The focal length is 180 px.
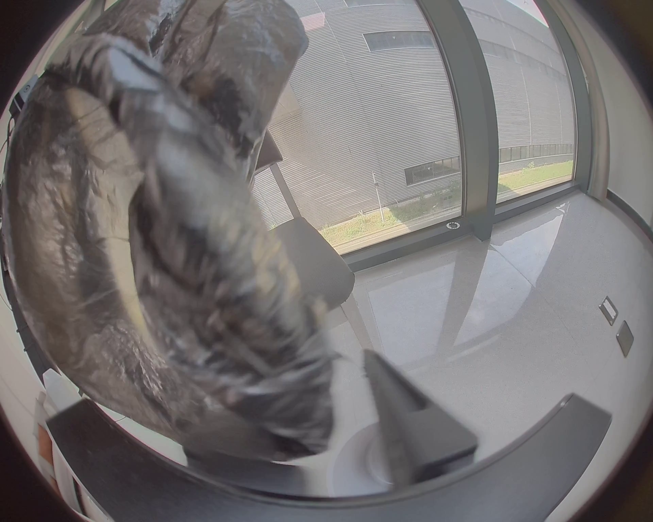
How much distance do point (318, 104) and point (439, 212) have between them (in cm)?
73.5

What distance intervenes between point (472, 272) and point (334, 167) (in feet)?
2.366

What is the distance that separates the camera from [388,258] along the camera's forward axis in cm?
83.2

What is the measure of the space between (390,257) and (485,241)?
0.502 m

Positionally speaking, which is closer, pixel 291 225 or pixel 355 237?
pixel 291 225

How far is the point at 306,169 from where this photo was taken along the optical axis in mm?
649

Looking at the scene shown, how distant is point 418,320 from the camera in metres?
0.563

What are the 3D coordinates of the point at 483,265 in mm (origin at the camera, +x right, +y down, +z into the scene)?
(676, 18, 594)

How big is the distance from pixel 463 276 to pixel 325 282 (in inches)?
26.78

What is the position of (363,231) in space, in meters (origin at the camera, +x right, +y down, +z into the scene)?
(0.181, -0.145, 0.833)

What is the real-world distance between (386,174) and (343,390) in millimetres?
826

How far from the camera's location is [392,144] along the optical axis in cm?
59.4

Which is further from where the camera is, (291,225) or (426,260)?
(426,260)

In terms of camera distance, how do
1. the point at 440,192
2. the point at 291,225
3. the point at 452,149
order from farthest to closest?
1. the point at 440,192
2. the point at 452,149
3. the point at 291,225

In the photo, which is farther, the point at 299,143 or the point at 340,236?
the point at 340,236

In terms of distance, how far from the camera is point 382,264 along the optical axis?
0.848 meters

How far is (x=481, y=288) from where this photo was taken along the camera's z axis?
534 millimetres

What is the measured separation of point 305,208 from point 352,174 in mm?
249

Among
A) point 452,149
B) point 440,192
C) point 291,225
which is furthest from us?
point 440,192

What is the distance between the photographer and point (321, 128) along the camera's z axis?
1.827 ft

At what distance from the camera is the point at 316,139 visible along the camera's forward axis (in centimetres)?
58.3

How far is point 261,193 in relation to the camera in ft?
2.207

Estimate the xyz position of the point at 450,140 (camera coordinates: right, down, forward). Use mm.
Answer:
(538, -527, 562)
